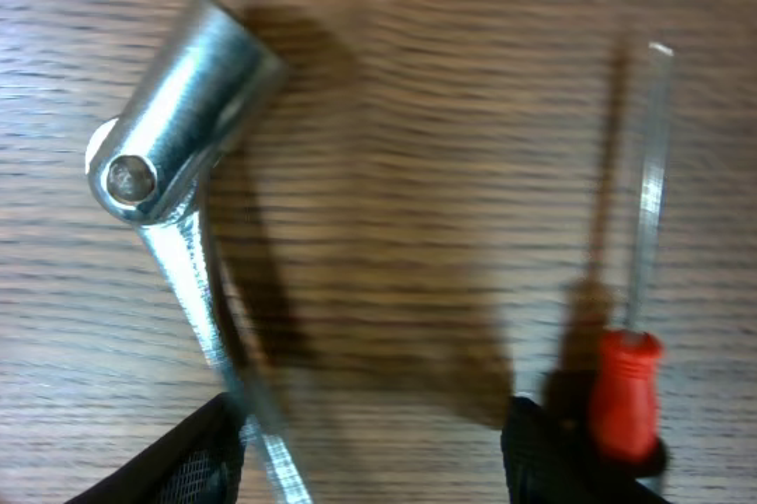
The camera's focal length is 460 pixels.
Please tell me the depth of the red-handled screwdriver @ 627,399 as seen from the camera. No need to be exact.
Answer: About 8 centimetres.
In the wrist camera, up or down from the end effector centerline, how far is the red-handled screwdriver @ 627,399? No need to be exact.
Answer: Up 1 centimetre.
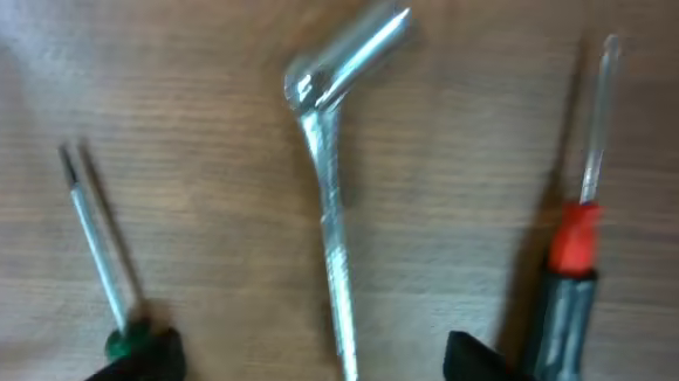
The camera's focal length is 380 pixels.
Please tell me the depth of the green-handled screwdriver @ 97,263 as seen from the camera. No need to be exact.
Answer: About 13 centimetres.
